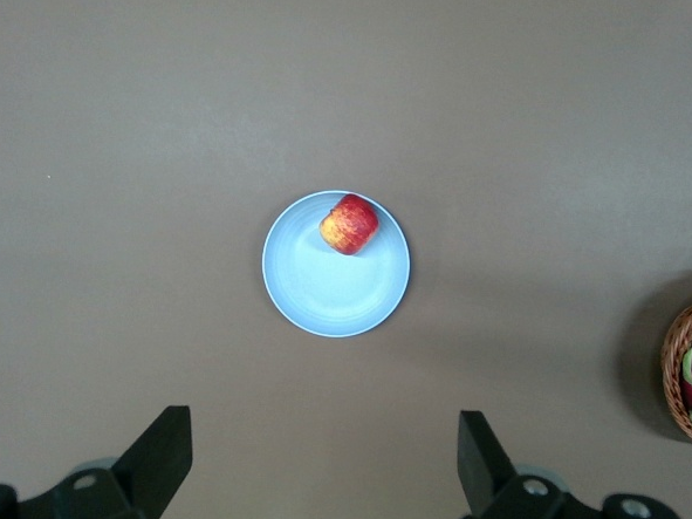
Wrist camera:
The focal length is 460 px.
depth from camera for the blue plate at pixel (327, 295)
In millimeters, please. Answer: ~636 mm
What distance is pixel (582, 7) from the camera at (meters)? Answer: ~0.577 m
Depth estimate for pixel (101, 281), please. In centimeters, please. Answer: ~66.5 cm
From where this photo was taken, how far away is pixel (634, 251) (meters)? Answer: ~0.608 m
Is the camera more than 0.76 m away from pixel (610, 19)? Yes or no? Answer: no
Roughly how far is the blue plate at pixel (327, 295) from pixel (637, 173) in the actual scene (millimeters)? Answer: ~449 mm
